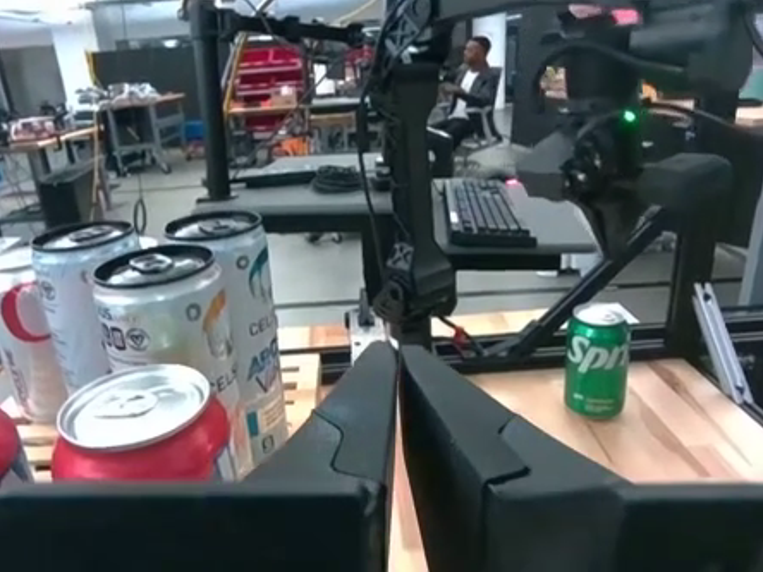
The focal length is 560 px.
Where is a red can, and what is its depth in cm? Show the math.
Pixel: (143, 425)
Opposite edges: (57, 422), (229, 422)
Apparent size = 229 − 57 = 172 px
True size ≈ 5.9 cm
Distance from the camera = focal length × true size ÷ apparent size = 560 × 5.9 ÷ 172 = 19.2 cm
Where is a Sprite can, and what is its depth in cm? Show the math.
Pixel: (598, 335)
Opposite edges: (594, 418), (600, 305)
Apparent size = √((600 − 594)² + (418 − 305)²) = 113 px
True size ≈ 12.8 cm
Distance from the camera = focal length × true size ÷ apparent size = 560 × 12.8 ÷ 113 = 63.4 cm
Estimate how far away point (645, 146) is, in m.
0.469
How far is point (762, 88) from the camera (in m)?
2.097
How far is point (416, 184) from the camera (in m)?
0.669
